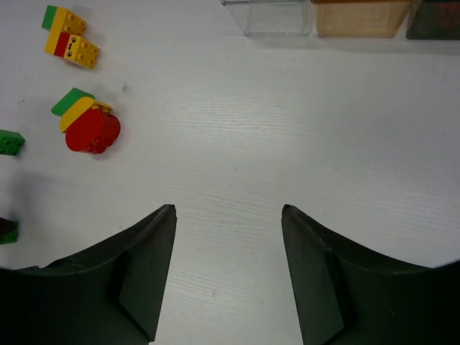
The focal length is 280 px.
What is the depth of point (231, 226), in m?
0.306
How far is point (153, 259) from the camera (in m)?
0.109
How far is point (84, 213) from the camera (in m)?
0.373
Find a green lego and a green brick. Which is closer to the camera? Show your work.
Green lego: pixel (11, 140), depth ~ 40.4 cm
Green brick: pixel (75, 93), depth ~ 35.2 cm
Depths: 35.2 < 40.4
Answer: green brick
